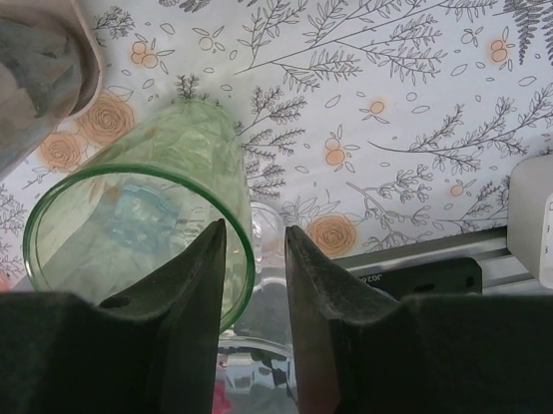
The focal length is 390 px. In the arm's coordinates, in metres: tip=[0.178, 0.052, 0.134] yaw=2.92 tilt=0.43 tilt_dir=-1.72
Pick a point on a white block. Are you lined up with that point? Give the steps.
White block: at (542, 213)
Going straight down, the gripper lands at: (254, 232)
Gap right in the image ≈ 0.179 m
Gap up in the image ≈ -0.043 m (measured parallel to the ground, though from here the point appears above the landing spot)
Image right, in the arm's axes = (cos(yaw), sin(yaw)) = (cos(2.92), sin(2.92)) = (-0.976, 0.220)
Image up, in the arm's axes = (-sin(yaw), cos(yaw)) = (-0.220, -0.976)
Move = gap right × image right + gap up × image up = 0.179 × (-0.976, 0.220) + (-0.043) × (-0.220, -0.976) = (-0.165, 0.081) m
New position = tip + move = (0.178, 0.052) + (-0.165, 0.081) = (0.013, 0.133) m
Length of the move = √((-0.165)² + 0.081²) = 0.184 m
Lined up (within 0.02 m)? 0.184 ≥ 0.02, so no
